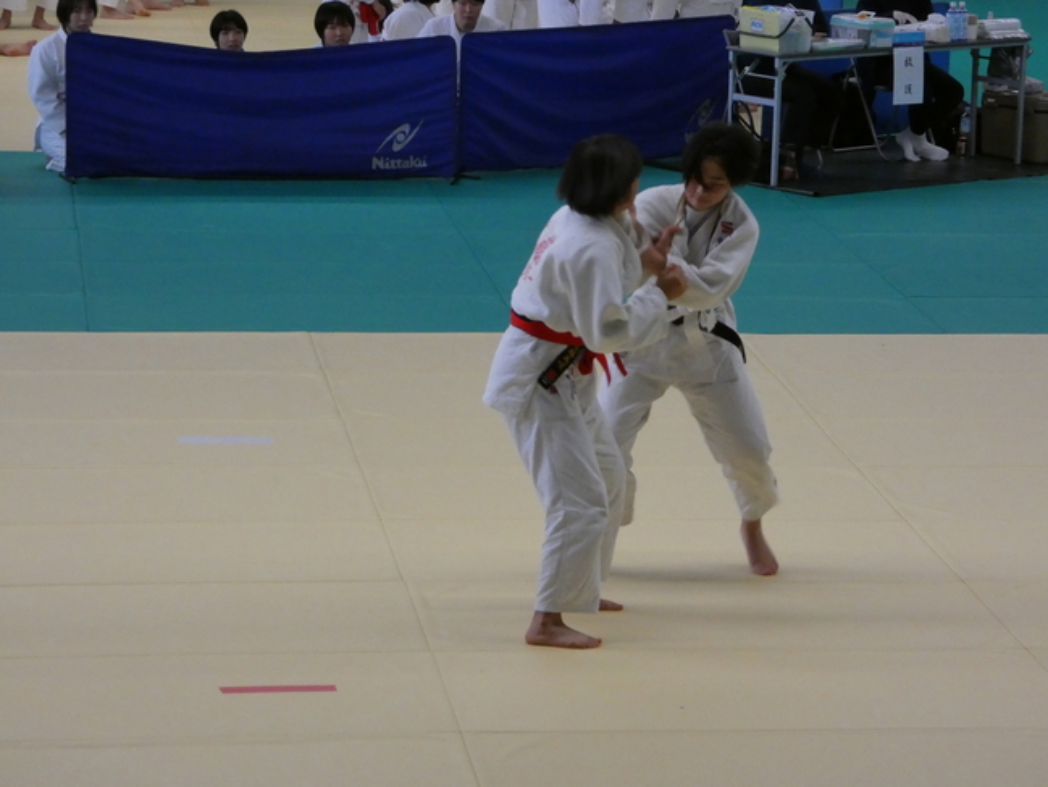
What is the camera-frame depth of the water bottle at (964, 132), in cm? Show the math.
Opposite edges: (965, 102), (962, 156)
True size parallel to the image plane ≈ 30.0 cm
Apparent size = √((965 − 962)² + (156 − 102)²) = 54 px
Focal length ≈ 4360 px
Depth = focal length × true size / apparent size = 4360 × 30.0 / 54 = 2422.2 cm
